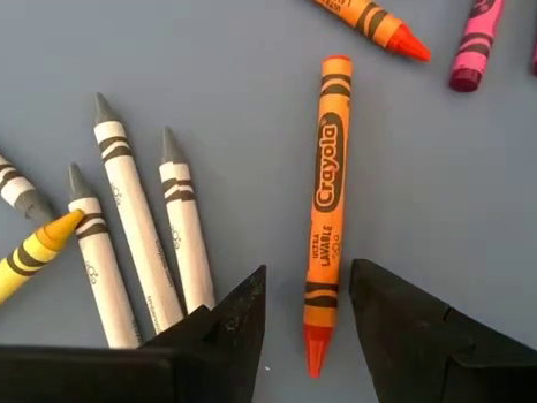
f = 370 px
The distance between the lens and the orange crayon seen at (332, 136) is 106 millimeters.
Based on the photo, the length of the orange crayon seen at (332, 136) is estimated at 92 millimeters.
